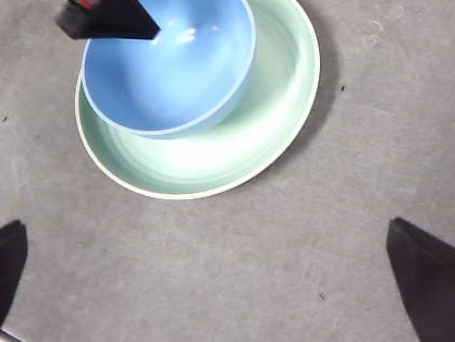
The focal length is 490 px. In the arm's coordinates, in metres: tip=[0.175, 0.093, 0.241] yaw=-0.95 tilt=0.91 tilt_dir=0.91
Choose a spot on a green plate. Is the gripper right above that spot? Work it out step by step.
Green plate: at (201, 165)
Where the gripper would land: (328, 322)
Offset right in the picture: about -0.080 m
Offset up in the picture: about 0.110 m
Picture right, in the arm's axes = (cos(yaw), sin(yaw)) = (cos(-0.95), sin(-0.95)) = (0.582, -0.813)
Picture up, in the arm's axes = (-sin(yaw), cos(yaw)) = (0.813, 0.582)
Move = offset right * picture right + offset up * picture up = -0.080 * (0.582, -0.813) + 0.110 * (0.813, 0.582) = (0.043, 0.129) m
Target = tip + move = (0.175, 0.093) + (0.043, 0.129) = (0.218, 0.222) m
Distance to move = sqrt(0.043^2 + 0.129^2) = 0.136 m
Lined up (within 0.02 m)? 0.136 >= 0.02, so no
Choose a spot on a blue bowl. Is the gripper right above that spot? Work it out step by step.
Blue bowl: at (170, 86)
Where the gripper would land: (328, 322)
Offset right in the picture: about -0.107 m
Offset up in the picture: about 0.181 m
Picture right, in the arm's axes = (cos(yaw), sin(yaw)) = (cos(-0.95), sin(-0.95)) = (0.582, -0.813)
Picture up, in the arm's axes = (-sin(yaw), cos(yaw)) = (0.813, 0.582)
Move = offset right * picture right + offset up * picture up = -0.107 * (0.582, -0.813) + 0.181 * (0.813, 0.582) = (0.085, 0.192) m
Target = tip + move = (0.175, 0.093) + (0.085, 0.192) = (0.260, 0.285) m
Distance to move = sqrt(0.085^2 + 0.192^2) = 0.210 m
Lined up (within 0.02 m)? 0.210 >= 0.02, so no
